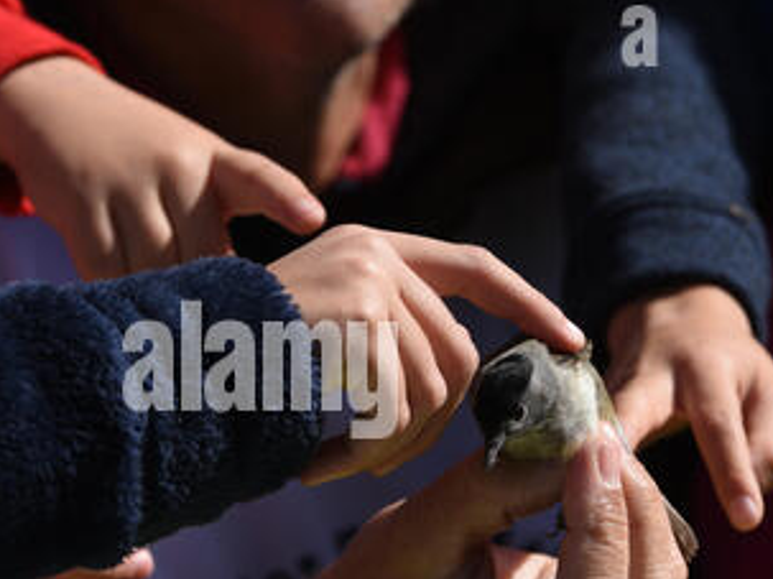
depth of the small bird
Reply in plain English.
Close to 468 mm.

How far are the small bird at [549, 411] and the surface at [292, 103] from each other? Reply in plain English.
Around 199 mm.

Quick one: depth of the surface at [292, 103]? Reply in plain English.
The depth is 623 mm.

Tell me how far into the scene the surface at [399, 113] sits, measured from the camera. Reply in plain English.
I'd say 662 mm.

